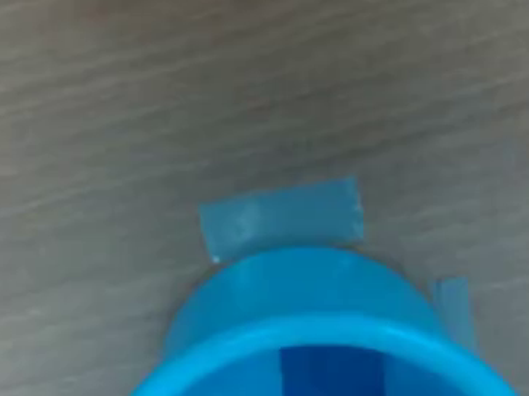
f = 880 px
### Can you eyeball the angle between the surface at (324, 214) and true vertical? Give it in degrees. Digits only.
90

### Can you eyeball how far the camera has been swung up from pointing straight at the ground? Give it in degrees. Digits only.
15

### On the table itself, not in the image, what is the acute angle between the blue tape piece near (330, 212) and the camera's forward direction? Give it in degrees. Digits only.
83

